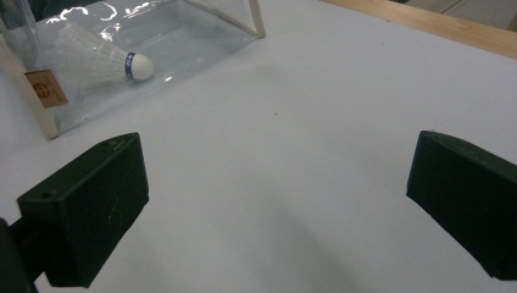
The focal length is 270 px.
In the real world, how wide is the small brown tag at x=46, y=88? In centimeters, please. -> Approx. 1.8 centimeters.
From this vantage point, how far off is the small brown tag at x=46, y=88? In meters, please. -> Approx. 0.215 meters.
